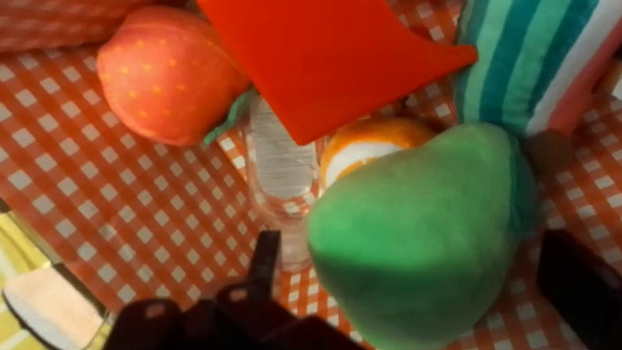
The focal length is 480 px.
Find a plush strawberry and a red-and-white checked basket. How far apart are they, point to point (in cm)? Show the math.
Plush strawberry: at (165, 76), depth ~ 16.2 cm
Red-and-white checked basket: at (109, 213), depth ~ 17.4 cm
Gap across the image ~ 5.3 cm
Depth gap = 17.4 - 16.2 = 1.2 cm
Total distance = sqrt(gap across the image**2 + depth gap**2) = sqrt(5.3**2 + 1.2**2) = 5.4 cm
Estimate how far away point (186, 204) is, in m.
0.203
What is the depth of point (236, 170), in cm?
23.4
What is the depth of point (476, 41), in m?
0.152
